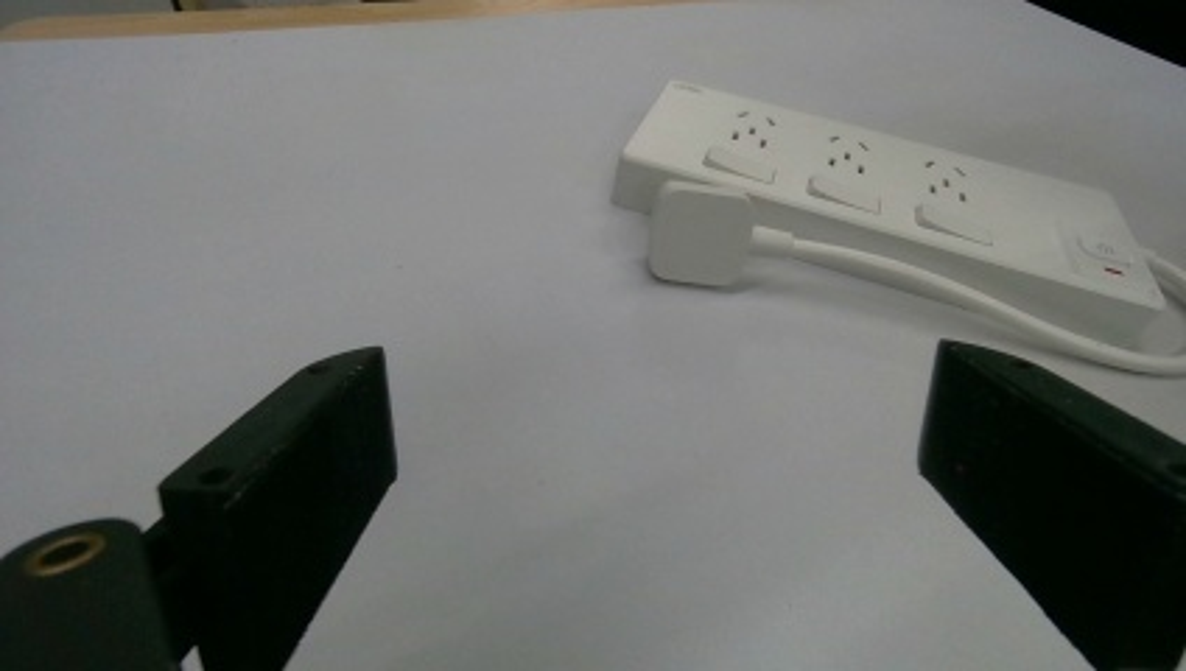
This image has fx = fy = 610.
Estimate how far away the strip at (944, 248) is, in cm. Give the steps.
True size ≈ 21.3 cm
Endpoints: (619, 167), (1165, 304)
Size in pixels = √((1165 - 619)² + (304 - 167)²) = 563 px
Depth = focal length × true size / size in pixels = 610 × 21.3 / 563 = 23.1 cm
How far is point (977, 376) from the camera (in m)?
0.077
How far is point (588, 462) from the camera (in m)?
0.180
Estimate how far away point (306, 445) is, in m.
0.070
